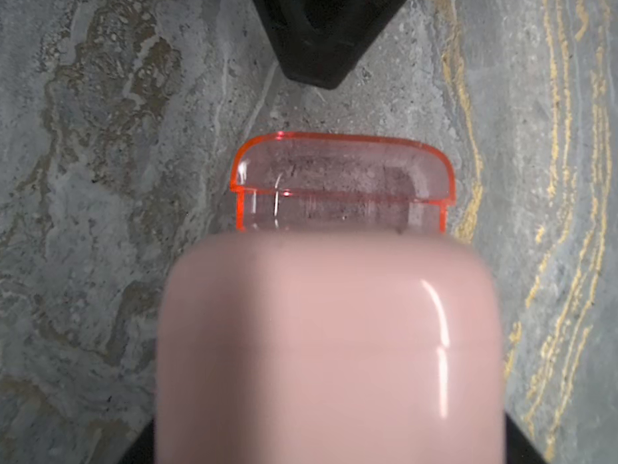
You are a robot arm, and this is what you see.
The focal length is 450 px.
Behind the surface at (266, 287), at a greater camera distance, sits the surface at (125, 144), by 8.2 centimeters.
Behind the surface at (300, 391), at a greater camera distance, sits the surface at (119, 162), by 8.3 centimeters.
The surface at (54, 275) appears at a camera distance of 15.2 centimeters.
The depth of the surface at (279, 80) is 14.1 centimeters.
The camera is separated from the surface at (251, 50) by 14.2 centimeters.
The direct distance between the surface at (266, 287) and the surface at (300, 391) works out to 1.4 centimeters.
